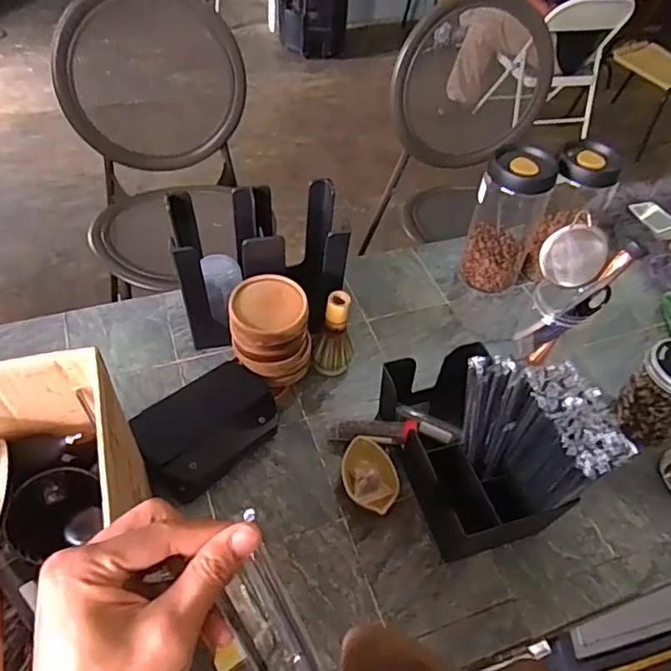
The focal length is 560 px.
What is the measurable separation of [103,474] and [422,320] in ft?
1.966

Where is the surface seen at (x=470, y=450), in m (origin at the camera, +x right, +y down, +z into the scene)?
(0.154, 0.131, 0.636)

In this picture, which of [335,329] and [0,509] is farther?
[335,329]

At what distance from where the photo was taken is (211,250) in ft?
4.623

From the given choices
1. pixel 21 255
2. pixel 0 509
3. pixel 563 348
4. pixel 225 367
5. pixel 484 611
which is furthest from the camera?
pixel 21 255

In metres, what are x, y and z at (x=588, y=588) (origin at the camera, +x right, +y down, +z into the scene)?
(0.297, 0.297, 0.655)

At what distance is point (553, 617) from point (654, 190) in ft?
2.990

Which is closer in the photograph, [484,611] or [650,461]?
[484,611]

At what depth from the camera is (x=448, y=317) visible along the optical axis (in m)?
0.922

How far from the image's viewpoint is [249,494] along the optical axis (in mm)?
699

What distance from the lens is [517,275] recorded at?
3.219 ft

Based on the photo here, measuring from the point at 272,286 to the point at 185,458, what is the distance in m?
0.239

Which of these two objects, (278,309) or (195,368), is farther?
(195,368)

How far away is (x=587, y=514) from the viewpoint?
722 millimetres

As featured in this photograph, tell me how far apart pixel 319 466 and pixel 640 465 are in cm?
44.0

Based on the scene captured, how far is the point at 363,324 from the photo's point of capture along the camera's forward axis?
2.979 ft

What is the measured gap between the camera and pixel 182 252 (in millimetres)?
717

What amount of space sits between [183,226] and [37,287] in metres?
1.877

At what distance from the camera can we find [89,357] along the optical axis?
1.678 ft

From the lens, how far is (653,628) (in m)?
0.932

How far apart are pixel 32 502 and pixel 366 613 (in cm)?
38.3

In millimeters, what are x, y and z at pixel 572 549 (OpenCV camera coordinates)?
(292, 263, 688)

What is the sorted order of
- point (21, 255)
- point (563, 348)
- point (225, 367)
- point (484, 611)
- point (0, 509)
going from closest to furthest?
point (0, 509) < point (484, 611) < point (225, 367) < point (563, 348) < point (21, 255)
